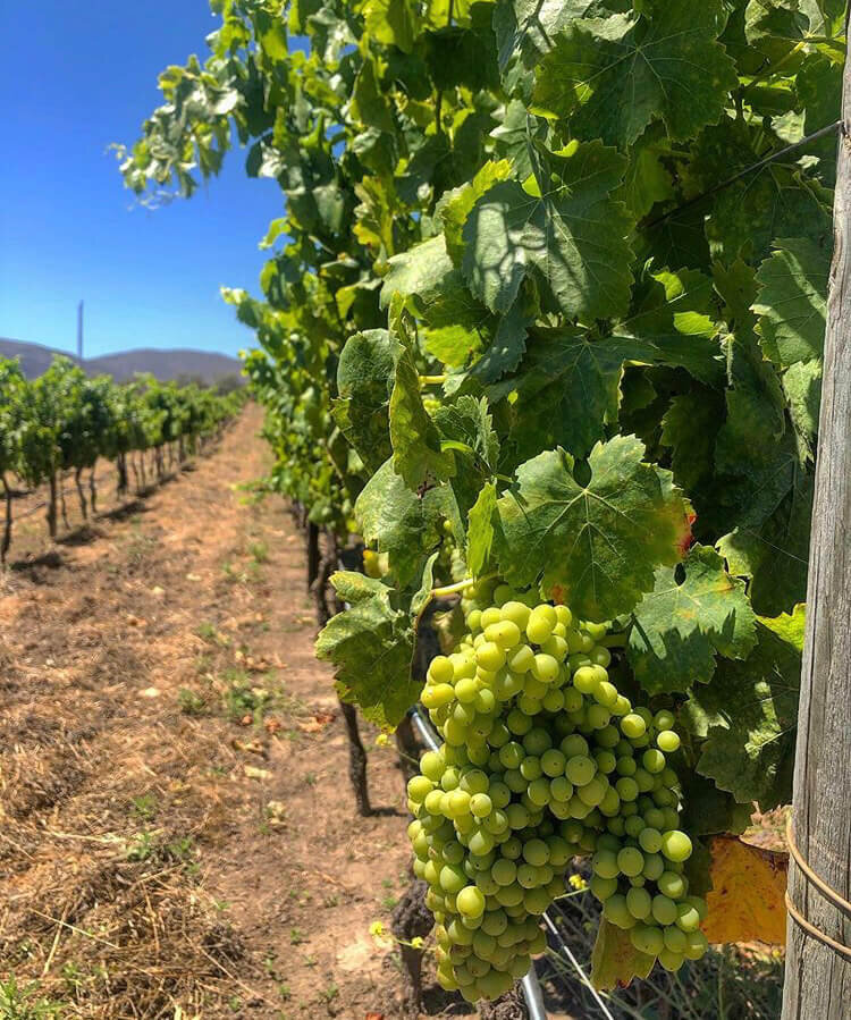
the spot at column 537, row 378 depth (from camera) = 26.5 in
distance the grape leaf at column 752, row 715 to the yellowing leaf at column 746, row 893 = 4.6 in
the spot at column 775, row 483 range from camera = 26.7 in
